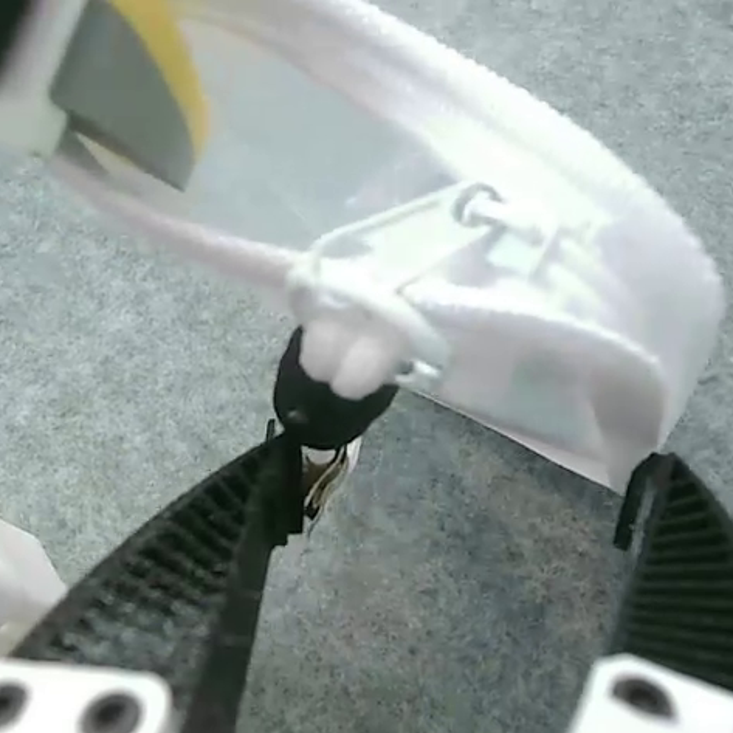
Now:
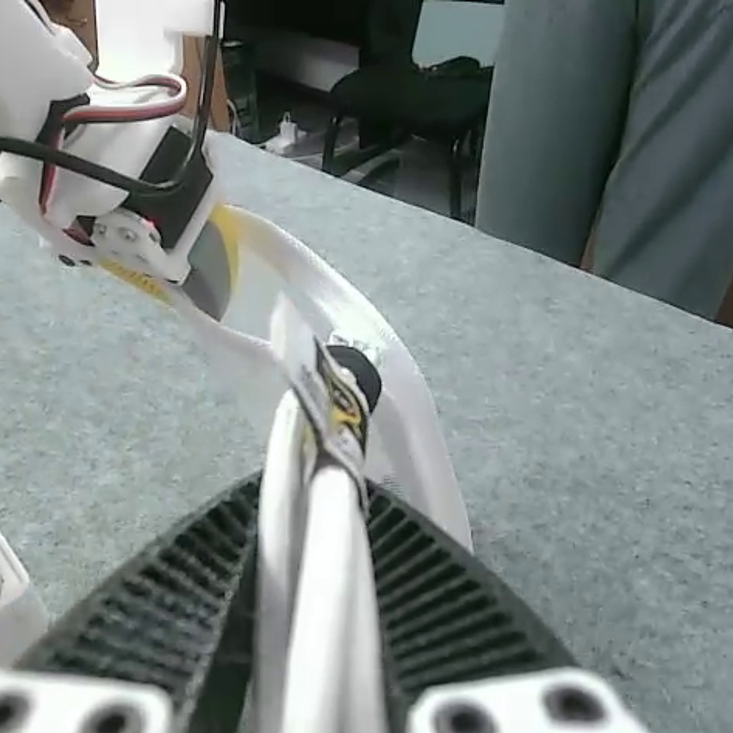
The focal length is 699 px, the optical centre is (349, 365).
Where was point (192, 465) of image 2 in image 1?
[227, 302]
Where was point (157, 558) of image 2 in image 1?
on the gripper
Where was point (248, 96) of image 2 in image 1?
out of view
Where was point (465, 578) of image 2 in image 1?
on the gripper
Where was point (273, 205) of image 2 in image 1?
out of view
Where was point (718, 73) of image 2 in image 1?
out of view
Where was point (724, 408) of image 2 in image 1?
out of view
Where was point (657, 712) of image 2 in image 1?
out of view
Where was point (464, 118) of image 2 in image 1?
out of view
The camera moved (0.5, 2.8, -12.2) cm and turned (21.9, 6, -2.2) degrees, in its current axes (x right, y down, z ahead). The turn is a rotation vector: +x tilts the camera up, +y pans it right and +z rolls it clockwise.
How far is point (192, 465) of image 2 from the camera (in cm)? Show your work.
Same point in image 1: (227, 302)
Lens distortion: small
Corrected for the turn = (227, 302) rotated by (-21.9, -6, 2.2) degrees = (140, 571)
Shift in y = 571 - 465 = 106 px
Pixels from centre = 571 - 365 = 206 px
Depth = (focal length * move down - pixels from centre * move ahead) / shift = (699 * 2.8 - 206 * (-12.2)) / 106 = (1957.2 - (-2513.2)) / 106 = 4470.4 / 106 = 42.2 cm
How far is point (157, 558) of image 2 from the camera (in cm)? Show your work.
Same point in image 1: it moves with the camera, so can't triangulate
Depth: about 10.2 cm
